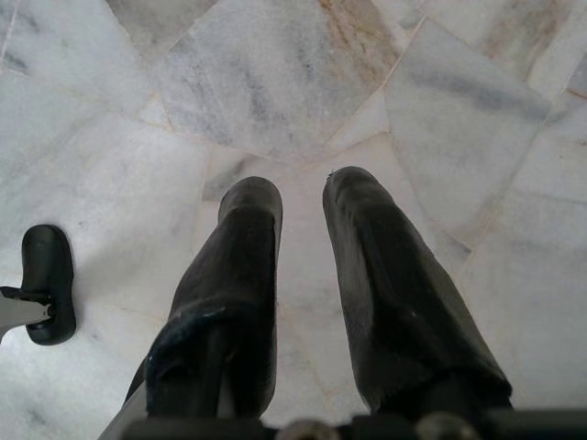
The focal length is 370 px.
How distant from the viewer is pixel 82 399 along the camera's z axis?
0.591 m

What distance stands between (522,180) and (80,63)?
2.639 ft

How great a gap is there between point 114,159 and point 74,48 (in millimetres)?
193

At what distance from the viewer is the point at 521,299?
68.4 cm

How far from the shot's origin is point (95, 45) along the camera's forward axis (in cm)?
60.2

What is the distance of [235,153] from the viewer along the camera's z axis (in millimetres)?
625

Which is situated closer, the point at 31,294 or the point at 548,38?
the point at 31,294

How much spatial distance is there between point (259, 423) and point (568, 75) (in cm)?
87.7

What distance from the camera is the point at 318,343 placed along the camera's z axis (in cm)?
62.6

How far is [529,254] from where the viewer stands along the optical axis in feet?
2.253

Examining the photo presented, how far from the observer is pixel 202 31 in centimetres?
62.2

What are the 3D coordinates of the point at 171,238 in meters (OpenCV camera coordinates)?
(-0.202, 0.039, 0.610)

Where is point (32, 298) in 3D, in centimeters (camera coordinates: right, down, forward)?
(-37.7, 12.0, 53.1)

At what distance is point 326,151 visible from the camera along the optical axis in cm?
64.0

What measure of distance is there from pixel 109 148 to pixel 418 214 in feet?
1.772

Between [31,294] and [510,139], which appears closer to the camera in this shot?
[31,294]

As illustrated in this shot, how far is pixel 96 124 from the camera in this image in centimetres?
60.1

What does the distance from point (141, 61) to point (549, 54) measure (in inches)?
29.29

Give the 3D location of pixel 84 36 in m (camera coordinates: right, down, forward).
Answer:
(-0.341, -0.295, 0.601)

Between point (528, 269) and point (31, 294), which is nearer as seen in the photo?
point (31, 294)

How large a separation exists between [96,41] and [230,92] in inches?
9.09
